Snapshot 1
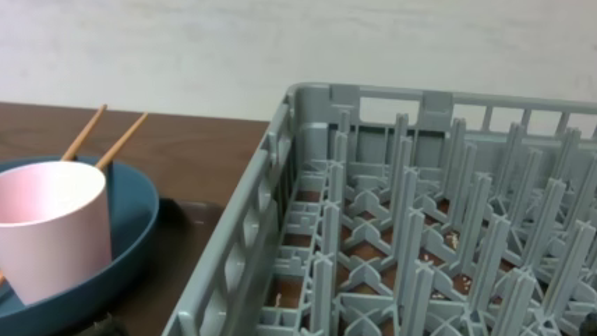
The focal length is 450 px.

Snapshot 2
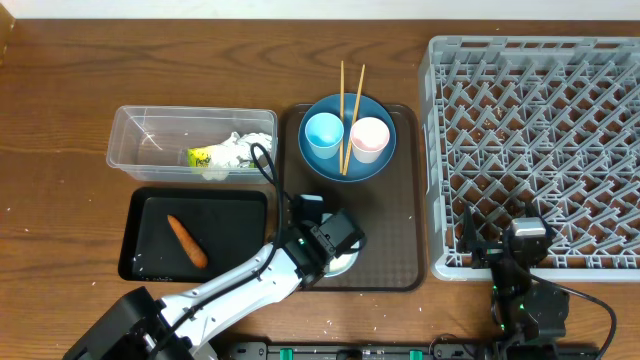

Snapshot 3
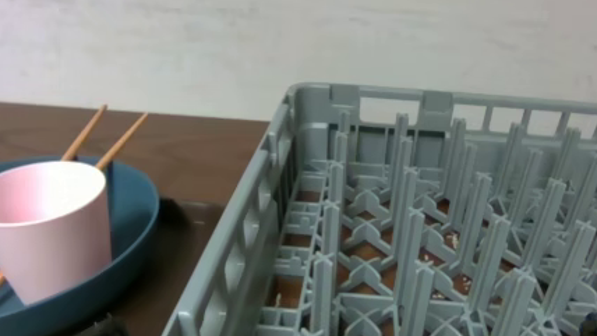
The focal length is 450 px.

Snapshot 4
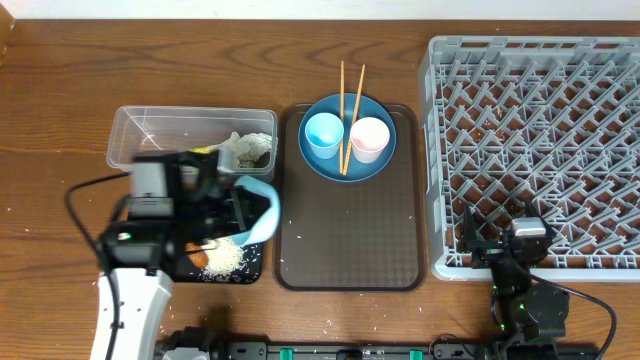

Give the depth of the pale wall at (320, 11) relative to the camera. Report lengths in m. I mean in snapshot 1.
0.555
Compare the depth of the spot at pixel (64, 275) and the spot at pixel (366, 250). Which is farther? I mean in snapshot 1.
spot at pixel (366, 250)
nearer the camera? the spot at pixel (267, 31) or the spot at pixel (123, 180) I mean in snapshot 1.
spot at pixel (123, 180)
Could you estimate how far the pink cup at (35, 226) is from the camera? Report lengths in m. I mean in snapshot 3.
0.269
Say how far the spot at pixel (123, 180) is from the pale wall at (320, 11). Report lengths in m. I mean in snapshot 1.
0.304
